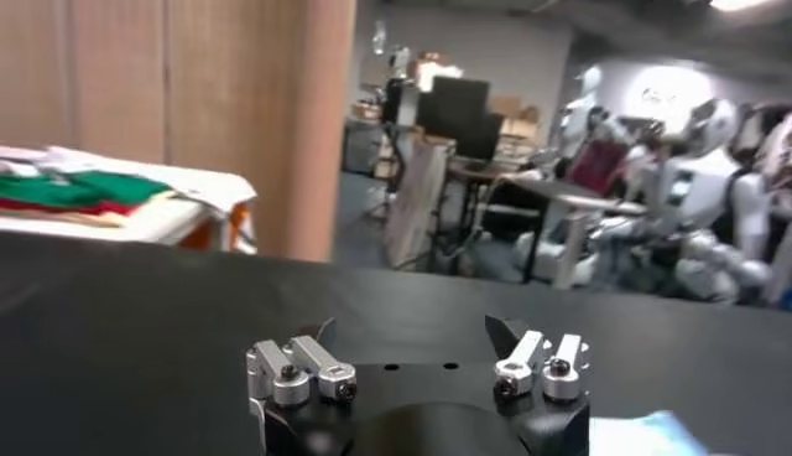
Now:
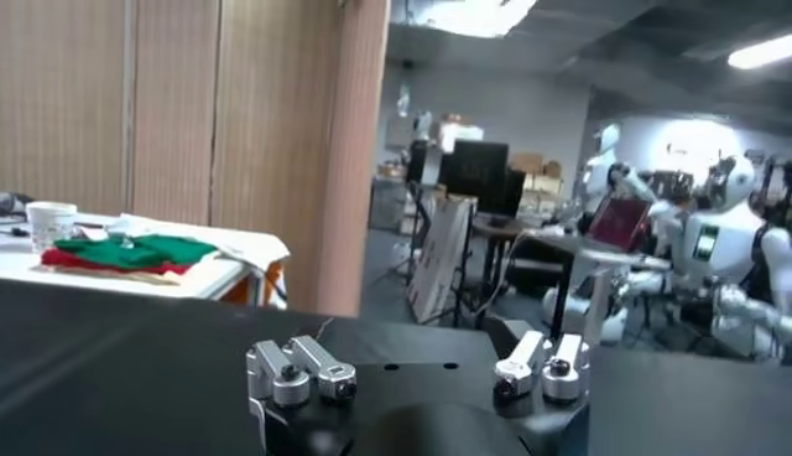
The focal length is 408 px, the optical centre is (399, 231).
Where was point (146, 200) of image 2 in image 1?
[93, 134]
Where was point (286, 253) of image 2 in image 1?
[252, 194]
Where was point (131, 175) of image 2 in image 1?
[74, 107]
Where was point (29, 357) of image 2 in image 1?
out of view
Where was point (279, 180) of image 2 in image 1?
[242, 116]
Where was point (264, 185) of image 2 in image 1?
[226, 121]
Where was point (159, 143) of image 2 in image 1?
[102, 70]
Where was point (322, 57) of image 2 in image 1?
out of view
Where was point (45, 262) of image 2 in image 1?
out of view
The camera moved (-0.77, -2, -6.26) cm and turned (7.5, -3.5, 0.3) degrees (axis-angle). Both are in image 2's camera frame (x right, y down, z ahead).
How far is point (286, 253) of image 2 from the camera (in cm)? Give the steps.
Same point in image 1: (252, 194)
Lens distortion: small
Corrected for the turn = (252, 194) rotated by (-7.5, 3.5, -0.3) degrees = (280, 248)
Disparity in x = 280 - 286 = -6 px, too small to triangulate
Depth by eye ~ 122.3 cm
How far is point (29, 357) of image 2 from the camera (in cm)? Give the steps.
Same point in image 1: out of view, so can't triangulate
Depth by eye ~ 43.5 cm
